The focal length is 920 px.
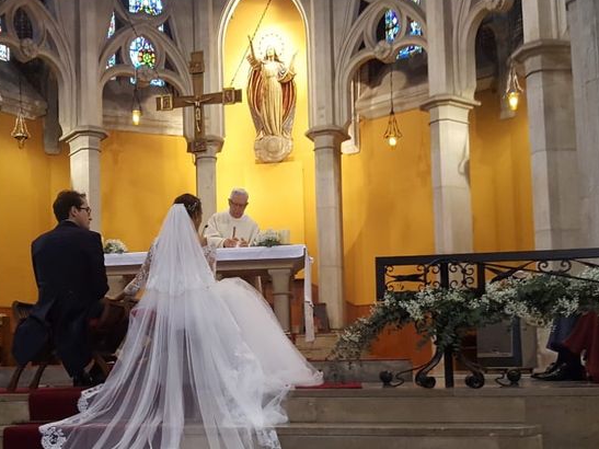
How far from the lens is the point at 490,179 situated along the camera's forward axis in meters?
15.2

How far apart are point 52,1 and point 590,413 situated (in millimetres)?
11757

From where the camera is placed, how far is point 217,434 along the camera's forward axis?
524cm

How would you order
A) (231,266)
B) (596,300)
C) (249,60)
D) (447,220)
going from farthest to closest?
(249,60), (447,220), (231,266), (596,300)

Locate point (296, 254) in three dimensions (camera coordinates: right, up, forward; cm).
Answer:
(-4, -33, 1010)

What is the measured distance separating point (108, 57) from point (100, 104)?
1005 millimetres

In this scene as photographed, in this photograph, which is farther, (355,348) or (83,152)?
(83,152)

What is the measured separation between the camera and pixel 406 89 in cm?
1582

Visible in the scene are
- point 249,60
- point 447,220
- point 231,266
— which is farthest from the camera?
point 249,60

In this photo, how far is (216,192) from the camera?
50.1ft

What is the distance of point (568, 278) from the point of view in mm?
6235

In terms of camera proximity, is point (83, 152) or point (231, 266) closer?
point (231, 266)

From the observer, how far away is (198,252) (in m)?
6.24

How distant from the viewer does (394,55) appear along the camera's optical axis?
1507 centimetres

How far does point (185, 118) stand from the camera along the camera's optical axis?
15.2 m

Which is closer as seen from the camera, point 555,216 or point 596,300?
point 596,300

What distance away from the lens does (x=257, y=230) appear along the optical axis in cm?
1108

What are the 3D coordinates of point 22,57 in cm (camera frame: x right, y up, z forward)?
(-434, 262, 1417)

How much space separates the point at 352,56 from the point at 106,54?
4054mm

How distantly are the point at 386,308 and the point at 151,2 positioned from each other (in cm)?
1105

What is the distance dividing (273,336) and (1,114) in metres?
10.0

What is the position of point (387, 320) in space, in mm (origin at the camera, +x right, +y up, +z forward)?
(598, -658, 6340)

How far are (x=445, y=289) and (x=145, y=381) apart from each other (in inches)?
83.2
